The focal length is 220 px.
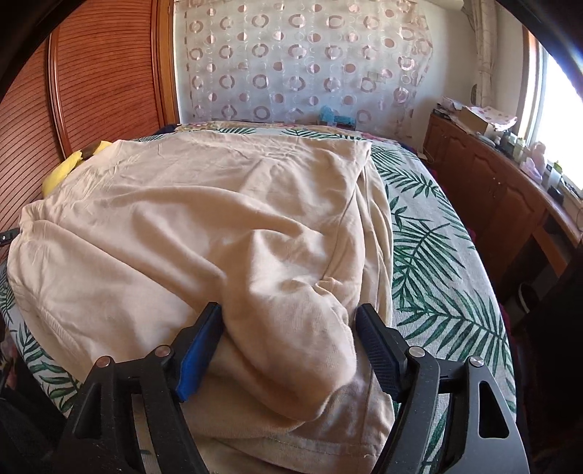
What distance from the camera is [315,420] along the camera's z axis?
3.37 inches

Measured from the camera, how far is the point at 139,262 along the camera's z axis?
140 millimetres

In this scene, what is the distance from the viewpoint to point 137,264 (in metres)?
0.139

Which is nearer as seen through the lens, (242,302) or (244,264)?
(242,302)

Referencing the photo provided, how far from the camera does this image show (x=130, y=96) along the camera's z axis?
0.717 metres

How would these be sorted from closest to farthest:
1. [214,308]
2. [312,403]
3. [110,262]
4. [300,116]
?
[312,403] < [214,308] < [110,262] < [300,116]

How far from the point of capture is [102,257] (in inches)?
5.27

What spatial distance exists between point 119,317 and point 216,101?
2.221 meters

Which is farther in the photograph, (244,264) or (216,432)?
(244,264)

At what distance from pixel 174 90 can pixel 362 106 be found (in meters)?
1.756

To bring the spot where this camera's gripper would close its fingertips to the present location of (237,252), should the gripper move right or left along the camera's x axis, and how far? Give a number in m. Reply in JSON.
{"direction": "left", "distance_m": 0.035}

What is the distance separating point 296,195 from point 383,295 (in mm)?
115

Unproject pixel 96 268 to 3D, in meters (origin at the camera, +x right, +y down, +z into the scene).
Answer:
(-0.148, 0.013, 0.128)

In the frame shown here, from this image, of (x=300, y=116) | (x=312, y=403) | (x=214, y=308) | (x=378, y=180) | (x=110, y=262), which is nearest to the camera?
(x=312, y=403)

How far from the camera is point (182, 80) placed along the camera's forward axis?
60.66 inches

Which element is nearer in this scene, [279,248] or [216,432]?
[216,432]

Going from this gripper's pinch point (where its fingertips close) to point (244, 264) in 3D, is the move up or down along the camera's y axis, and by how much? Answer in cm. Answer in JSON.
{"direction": "up", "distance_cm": 2.9}

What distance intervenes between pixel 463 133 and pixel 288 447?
6.078 ft

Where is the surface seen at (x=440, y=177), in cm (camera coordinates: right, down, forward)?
(120.2, -59.1, 146.4)

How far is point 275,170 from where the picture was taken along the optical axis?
0.232 metres

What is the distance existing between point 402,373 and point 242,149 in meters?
0.306

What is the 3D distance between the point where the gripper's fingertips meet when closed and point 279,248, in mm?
43

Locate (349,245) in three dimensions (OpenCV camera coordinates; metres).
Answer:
(0.040, -0.004, 0.151)

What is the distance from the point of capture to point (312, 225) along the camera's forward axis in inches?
6.76

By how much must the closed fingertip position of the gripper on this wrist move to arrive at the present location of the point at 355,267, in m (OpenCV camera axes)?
(0.040, -0.027, 0.009)

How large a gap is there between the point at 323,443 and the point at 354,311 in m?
0.073

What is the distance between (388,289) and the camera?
5.45 inches
